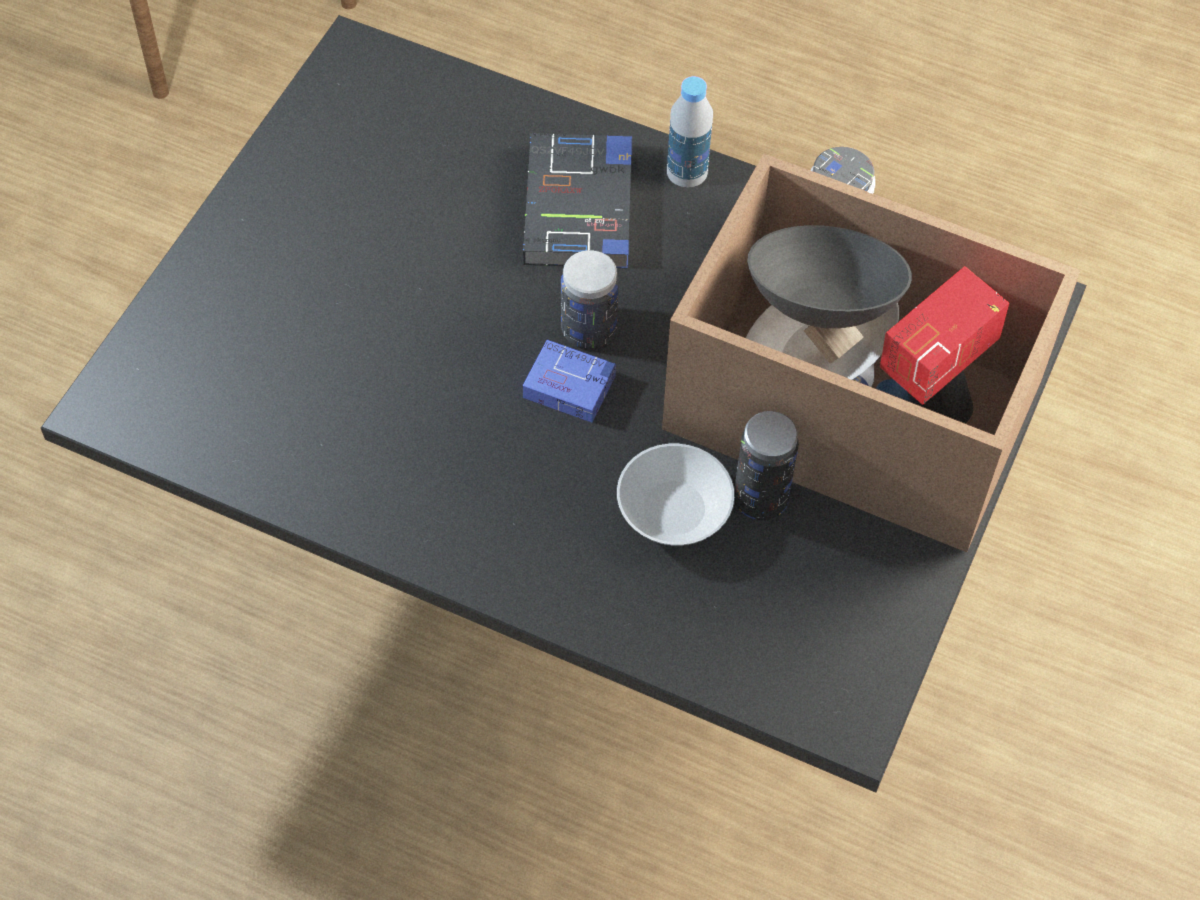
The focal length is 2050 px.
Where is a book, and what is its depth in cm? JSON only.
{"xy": [577, 198], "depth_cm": 255.0}
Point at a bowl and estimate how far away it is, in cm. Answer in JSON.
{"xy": [675, 494], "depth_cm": 235.4}
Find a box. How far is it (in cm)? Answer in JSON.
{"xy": [943, 335], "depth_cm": 220.2}
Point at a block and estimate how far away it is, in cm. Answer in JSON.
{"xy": [833, 340], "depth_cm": 229.3}
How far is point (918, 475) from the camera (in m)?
2.245
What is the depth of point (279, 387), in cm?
242.8
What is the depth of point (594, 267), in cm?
238.5
